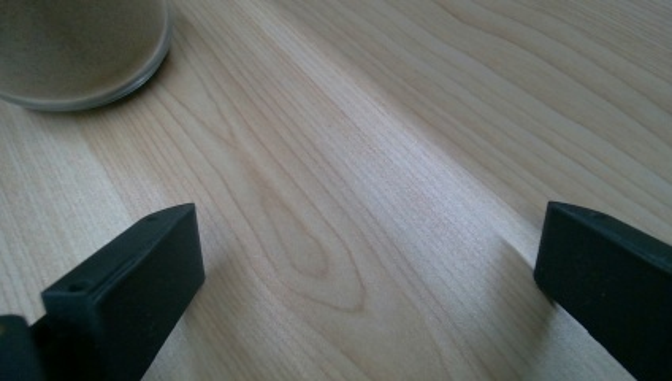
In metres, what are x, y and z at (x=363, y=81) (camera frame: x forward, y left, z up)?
(0.079, -0.007, 0.025)

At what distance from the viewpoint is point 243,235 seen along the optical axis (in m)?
0.063

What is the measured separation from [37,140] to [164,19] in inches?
1.47

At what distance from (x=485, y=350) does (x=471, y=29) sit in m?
0.075

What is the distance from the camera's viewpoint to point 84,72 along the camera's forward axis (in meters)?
0.068

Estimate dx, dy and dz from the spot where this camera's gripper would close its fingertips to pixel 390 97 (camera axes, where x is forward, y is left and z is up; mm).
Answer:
(-35, -4, 29)

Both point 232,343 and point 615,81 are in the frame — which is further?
point 615,81

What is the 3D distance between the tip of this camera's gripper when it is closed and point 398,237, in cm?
5.0

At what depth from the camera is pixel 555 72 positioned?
3.21 inches

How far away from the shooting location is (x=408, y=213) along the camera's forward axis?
0.065 metres

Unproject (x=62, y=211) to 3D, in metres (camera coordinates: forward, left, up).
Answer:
(0.065, 0.051, -0.004)

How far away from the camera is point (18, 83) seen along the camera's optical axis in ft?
0.213

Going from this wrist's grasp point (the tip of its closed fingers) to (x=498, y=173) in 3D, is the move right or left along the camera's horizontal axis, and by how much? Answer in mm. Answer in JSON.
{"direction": "right", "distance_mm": 24}

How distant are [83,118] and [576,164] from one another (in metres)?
0.105

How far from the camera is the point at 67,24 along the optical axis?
0.200 ft

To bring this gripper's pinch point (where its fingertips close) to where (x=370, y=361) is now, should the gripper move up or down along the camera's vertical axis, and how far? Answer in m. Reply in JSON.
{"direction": "down", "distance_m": 0.019}

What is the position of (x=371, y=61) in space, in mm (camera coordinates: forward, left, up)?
(82, -9, 31)

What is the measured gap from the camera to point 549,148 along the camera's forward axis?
0.072 metres

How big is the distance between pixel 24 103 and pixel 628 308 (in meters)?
0.106

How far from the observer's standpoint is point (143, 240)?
0.043 m

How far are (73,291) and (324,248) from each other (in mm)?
37

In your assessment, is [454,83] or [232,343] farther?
[454,83]

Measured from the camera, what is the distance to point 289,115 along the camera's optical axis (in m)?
0.075

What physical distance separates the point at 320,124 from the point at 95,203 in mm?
47
